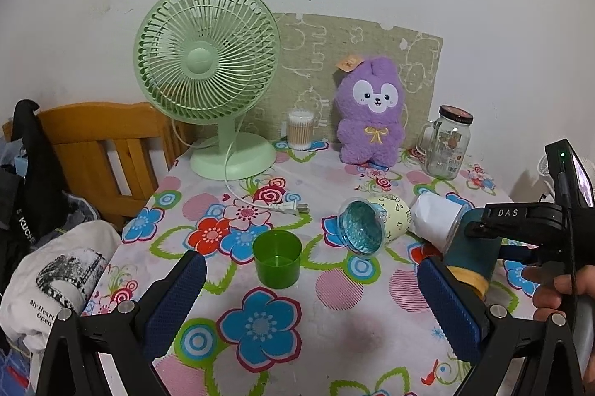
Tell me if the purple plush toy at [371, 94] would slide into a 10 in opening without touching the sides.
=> yes
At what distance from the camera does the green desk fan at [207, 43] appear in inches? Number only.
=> 10.7
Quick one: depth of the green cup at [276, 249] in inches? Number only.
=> 11.0
